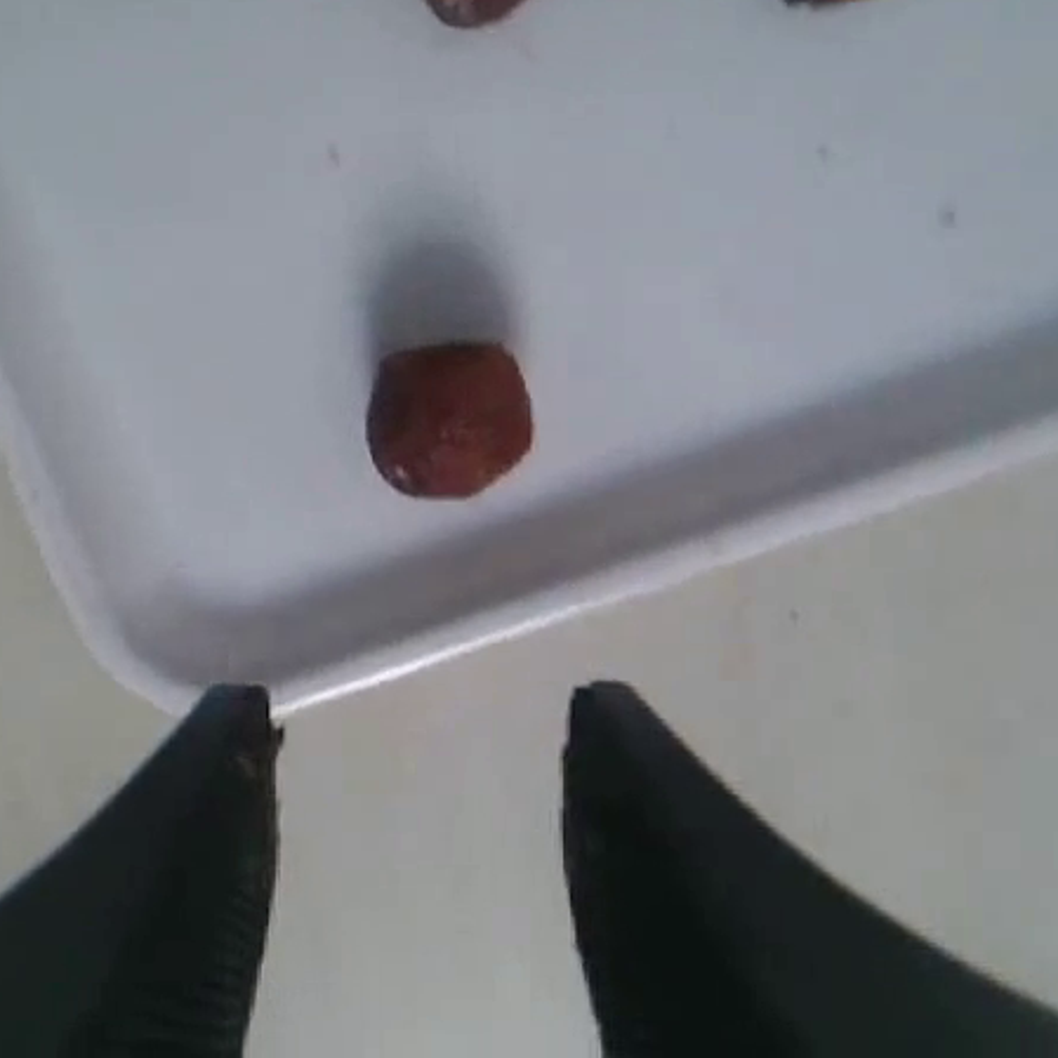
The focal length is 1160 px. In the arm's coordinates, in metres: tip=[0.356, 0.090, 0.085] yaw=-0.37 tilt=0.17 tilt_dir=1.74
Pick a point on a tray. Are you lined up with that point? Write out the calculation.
Tray: pixel (811, 269)
Where the gripper would land: (458, 510)
Error right in the image ≈ 0.061 m
Error up in the image ≈ 0.046 m
Image right, in the arm's axes = (cos(yaw), sin(yaw)) = (cos(-0.37), sin(-0.37)) = (0.932, -0.362)
Image up, in the arm's axes = (-sin(yaw), cos(yaw)) = (0.362, 0.932)
Move = error right × image right + error up × image up = 0.061 × (0.932, -0.362) + 0.046 × (0.362, 0.932) = (0.074, 0.021) m
Goal = tip + move = (0.356, 0.090) + (0.074, 0.021) = (0.430, 0.111) m
Length of the move = √(0.074² + 0.021²) = 0.077 m
Lined up (within 0.02 m)? 0.077 ≥ 0.02, so no
